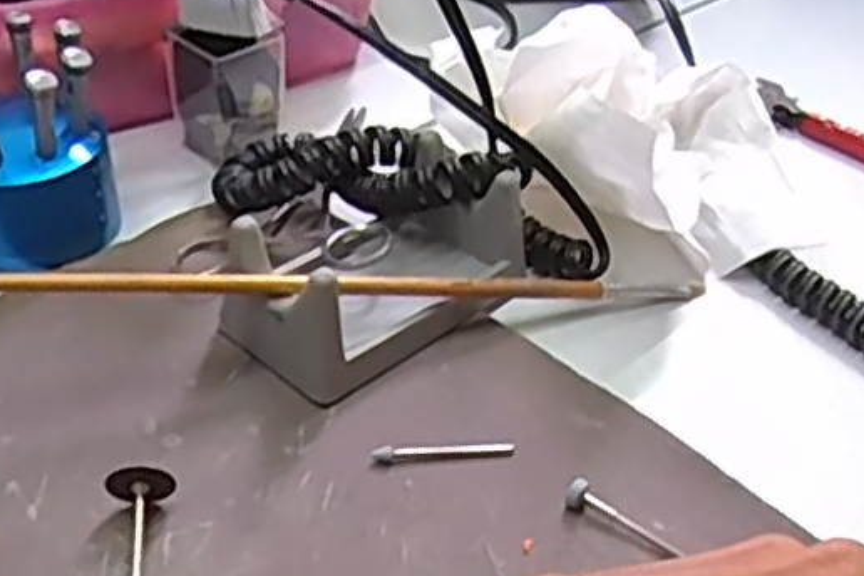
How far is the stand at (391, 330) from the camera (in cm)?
36.6
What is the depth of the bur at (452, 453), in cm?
33.0
